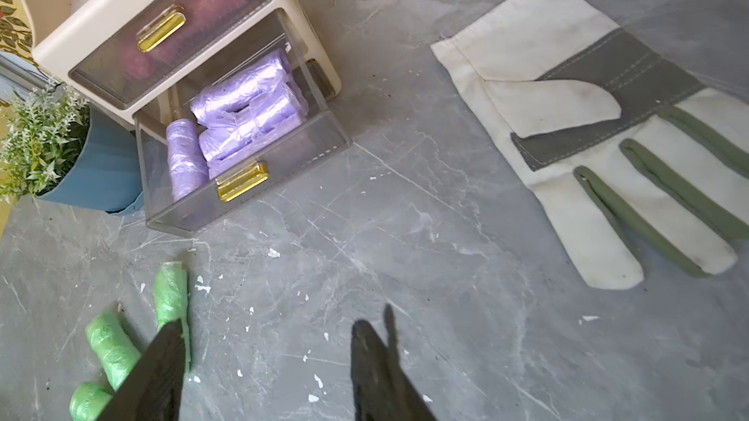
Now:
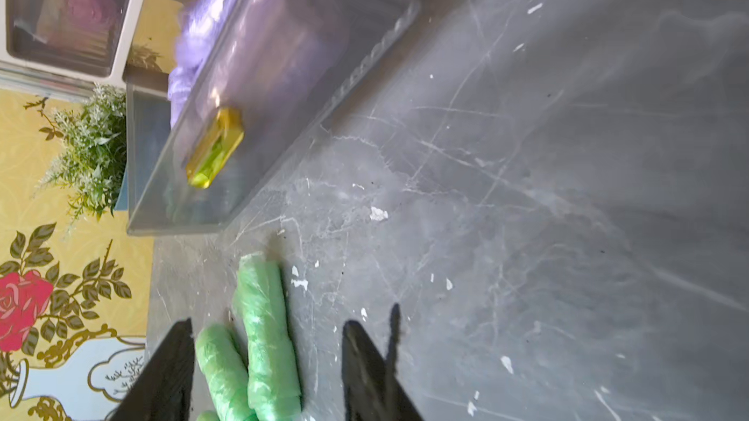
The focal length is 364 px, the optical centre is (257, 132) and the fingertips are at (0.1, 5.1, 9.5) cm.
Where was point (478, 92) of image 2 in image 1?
[341, 205]
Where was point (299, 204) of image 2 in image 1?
[214, 234]
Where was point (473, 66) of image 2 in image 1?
[342, 191]
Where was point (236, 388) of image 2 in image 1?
[132, 359]
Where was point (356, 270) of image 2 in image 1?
[251, 284]
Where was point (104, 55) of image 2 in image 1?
[124, 93]
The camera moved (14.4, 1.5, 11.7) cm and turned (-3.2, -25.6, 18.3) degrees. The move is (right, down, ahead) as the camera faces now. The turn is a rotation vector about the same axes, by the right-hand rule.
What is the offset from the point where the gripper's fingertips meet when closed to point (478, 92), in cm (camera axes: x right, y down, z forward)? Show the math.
In image 1: (341, 205)
Lens distortion: small
Without the rotation = (341, 205) rotated by (3.2, 25.6, -18.3) degrees = (565, 132)
Disparity in x = 565 − 478 = 87 px
Pixels from centre = 565 − 257 = 308 px
Depth = (focal length × move right − pixels from centre × move ahead) / disparity = (364 × 14.4 − 308 × 11.7) / 87 = (5241.6 − 3603.6) / 87 = 1638 / 87 = 18.8 cm
Right of the camera = (x − centre x) × depth / focal length = (478 − 257) × 18.8 / 364 = 11.4 cm
Down from the camera = (y − centre y) × depth / focal length = (92 − 132) × 18.8 / 364 = -2.1 cm
From the fingertips = (right, down, depth) − fingertips = (11.4, -2.1, 18.8) − (0.1, 5.1, 9.5) = (11.3, -7.2, 9.3) cm
Would the fingertips close on that exact spot? no
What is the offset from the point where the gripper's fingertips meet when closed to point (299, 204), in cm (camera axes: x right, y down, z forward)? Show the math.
In image 1: (214, 234)
Lens distortion: small
Without the rotation = (214, 234) rotated by (3.2, 25.6, -18.3) degrees = (412, 200)
Disparity in x = 412 − 299 = 113 px
Pixels from centre = 412 − 257 = 155 px
Depth = (focal length × move right − pixels from centre × move ahead) / disparity = (364 × 14.4 − 155 × 11.7) / 113 = (5241.6 − 1813.5) / 113 = 3428.1 / 113 = 30.3 cm
Right of the camera ≈ 3.6 cm
Down from the camera ≈ 5.6 cm
From the fingertips = (right, down, depth) − fingertips = (3.6, 5.6, 30.3) − (0.1, 5.1, 9.5) = (3.5, 0.5, 20.8) cm
Would the fingertips close on that exact spot? no
